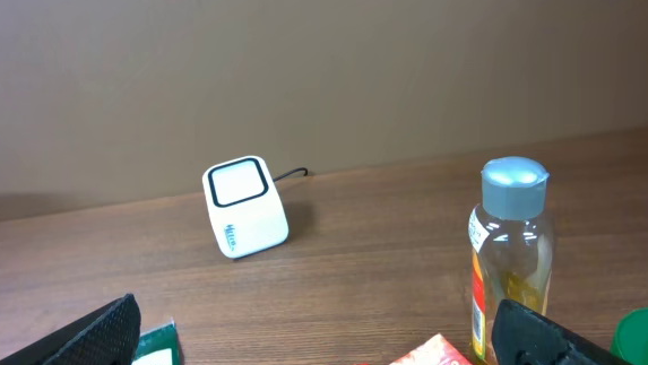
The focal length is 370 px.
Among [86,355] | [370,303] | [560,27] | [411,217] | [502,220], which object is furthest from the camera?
[560,27]

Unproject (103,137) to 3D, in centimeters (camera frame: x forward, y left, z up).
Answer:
(64.5, 39.5, 8.1)

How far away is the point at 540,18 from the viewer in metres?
0.52

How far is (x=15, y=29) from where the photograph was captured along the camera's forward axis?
1.862 ft

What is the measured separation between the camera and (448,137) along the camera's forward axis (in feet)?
1.98

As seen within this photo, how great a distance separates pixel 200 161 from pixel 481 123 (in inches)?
18.92

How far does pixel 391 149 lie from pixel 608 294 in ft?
1.21

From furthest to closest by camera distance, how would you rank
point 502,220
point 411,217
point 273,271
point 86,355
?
1. point 411,217
2. point 273,271
3. point 502,220
4. point 86,355

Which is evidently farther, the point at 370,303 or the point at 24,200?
the point at 24,200

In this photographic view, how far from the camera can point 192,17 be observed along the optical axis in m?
0.54

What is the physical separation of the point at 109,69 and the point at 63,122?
0.14 m

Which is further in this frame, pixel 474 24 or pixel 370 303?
pixel 474 24

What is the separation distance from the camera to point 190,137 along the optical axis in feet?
2.08

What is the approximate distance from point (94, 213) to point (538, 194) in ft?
2.43

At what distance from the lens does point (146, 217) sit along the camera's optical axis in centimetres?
62.0

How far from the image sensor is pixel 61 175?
0.69 metres

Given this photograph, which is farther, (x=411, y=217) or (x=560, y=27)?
(x=560, y=27)

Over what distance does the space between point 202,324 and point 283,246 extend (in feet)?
0.45

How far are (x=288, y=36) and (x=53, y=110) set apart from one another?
0.44 metres

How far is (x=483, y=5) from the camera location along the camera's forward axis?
51.3 cm

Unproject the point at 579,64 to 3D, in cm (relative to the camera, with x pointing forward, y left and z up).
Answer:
(54.0, -37.4, 17.2)

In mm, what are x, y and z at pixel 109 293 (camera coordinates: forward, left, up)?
(443, 265, -137)

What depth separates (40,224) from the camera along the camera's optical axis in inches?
27.04
